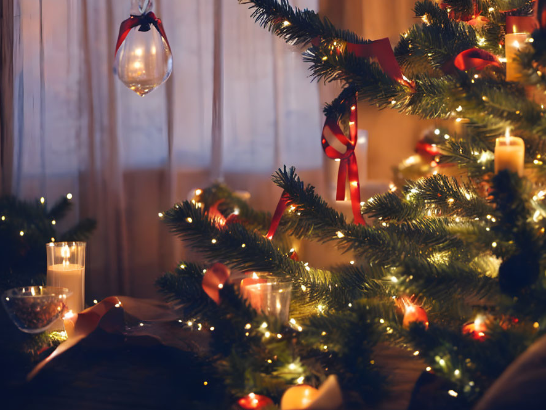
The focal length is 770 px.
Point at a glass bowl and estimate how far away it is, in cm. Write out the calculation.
Location: (35, 306)
Edge pixels: (5, 310), (65, 302)
Size in pixels = √((65 - 5)² + (310 - 302)²) = 61 px
Actual size ≈ 9.2 cm
Distance from the camera = focal length · actual size / size in pixels = 770 · 9.2 / 61 = 116.1 cm
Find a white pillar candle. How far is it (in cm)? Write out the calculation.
Location: (68, 270)
Edge pixels: (61, 241), (77, 312)
Size in pixels = √((77 - 61)² + (312 - 241)²) = 73 px
Actual size ≈ 12.4 cm
Distance from the camera = focal length · actual size / size in pixels = 770 · 12.4 / 73 = 130.8 cm
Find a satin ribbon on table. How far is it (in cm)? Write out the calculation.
Location: (87, 326)
Edge pixels: (27, 375), (120, 303)
Size in pixels = √((120 - 27)² + (375 - 303)²) = 118 px
Actual size ≈ 18.6 cm
Distance from the camera = focal length · actual size / size in pixels = 770 · 18.6 / 118 = 121.4 cm
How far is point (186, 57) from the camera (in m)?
1.945
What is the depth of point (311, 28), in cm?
105.5
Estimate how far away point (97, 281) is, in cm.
189.3
